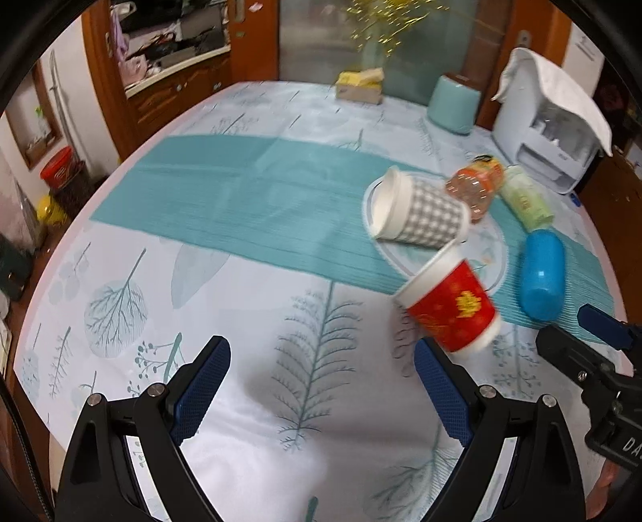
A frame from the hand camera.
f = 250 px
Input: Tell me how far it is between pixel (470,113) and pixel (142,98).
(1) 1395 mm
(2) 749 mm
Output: (1) 1395 mm
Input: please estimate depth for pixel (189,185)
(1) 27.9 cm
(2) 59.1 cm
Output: (1) 27.9 cm
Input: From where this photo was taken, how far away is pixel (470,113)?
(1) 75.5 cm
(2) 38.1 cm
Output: (2) 38.1 cm
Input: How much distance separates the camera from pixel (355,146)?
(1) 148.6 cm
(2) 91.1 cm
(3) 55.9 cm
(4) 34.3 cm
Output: (4) 34.3 cm
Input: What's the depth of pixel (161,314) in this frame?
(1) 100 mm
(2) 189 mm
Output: (2) 189 mm
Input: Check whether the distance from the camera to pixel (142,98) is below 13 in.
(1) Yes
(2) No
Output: (2) No
